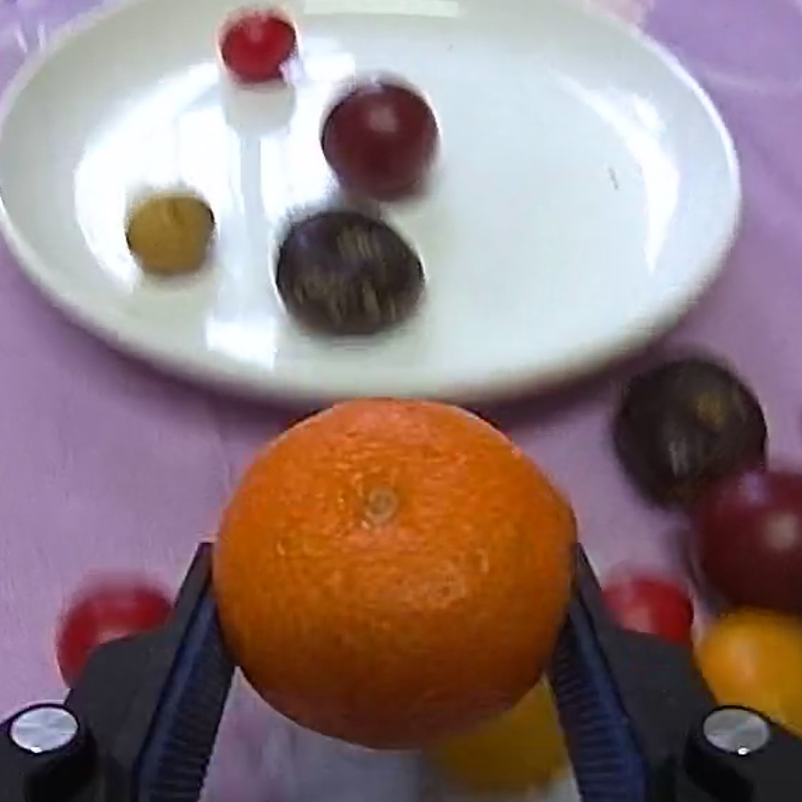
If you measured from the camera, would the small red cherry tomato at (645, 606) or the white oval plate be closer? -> small red cherry tomato
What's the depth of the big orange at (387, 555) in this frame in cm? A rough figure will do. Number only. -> 9
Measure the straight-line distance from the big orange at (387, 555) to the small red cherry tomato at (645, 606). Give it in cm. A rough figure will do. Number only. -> 11
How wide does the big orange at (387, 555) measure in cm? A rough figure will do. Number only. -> 4
